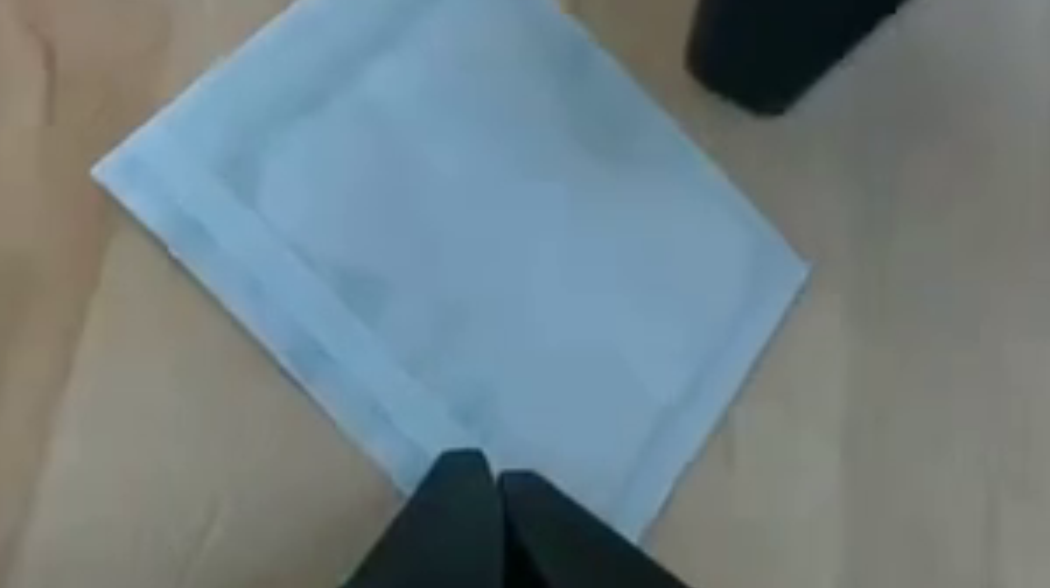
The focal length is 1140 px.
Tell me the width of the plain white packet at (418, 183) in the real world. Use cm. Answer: 6.4 centimeters
